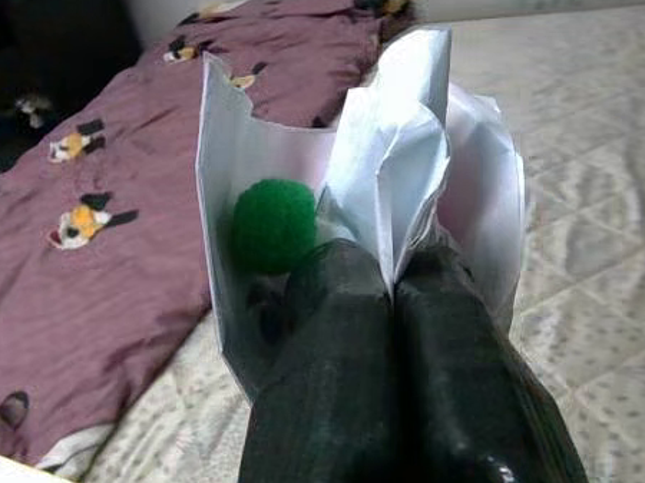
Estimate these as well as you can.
Would a ruler show the green pom-pom as wider than 2.7 centimeters? Return a boolean. False
Can you tell how far the green pom-pom is from the camera? No need to be exact. 10 centimeters.
